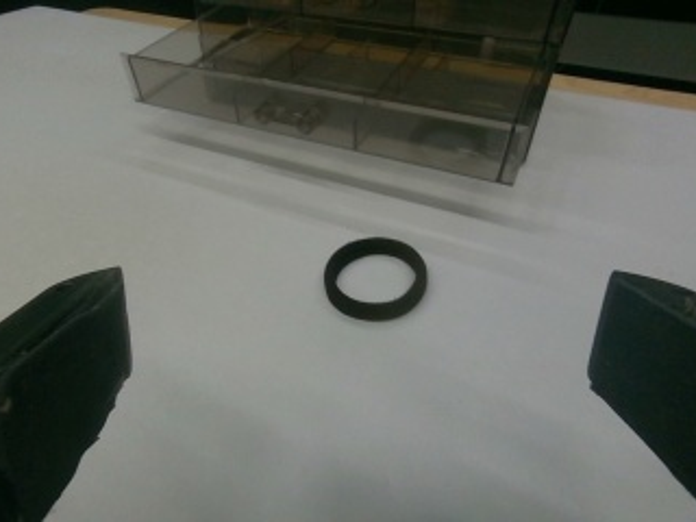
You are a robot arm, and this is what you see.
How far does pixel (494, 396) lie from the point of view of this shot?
17.6 cm
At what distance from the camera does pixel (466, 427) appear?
16.6 cm
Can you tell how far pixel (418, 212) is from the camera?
26.2 cm
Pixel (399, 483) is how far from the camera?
15.0 cm
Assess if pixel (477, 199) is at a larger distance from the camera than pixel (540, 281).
Yep
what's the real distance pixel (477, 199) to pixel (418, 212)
3.7 cm
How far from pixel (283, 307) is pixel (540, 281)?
11.8 cm
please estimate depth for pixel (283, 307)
20.4 cm
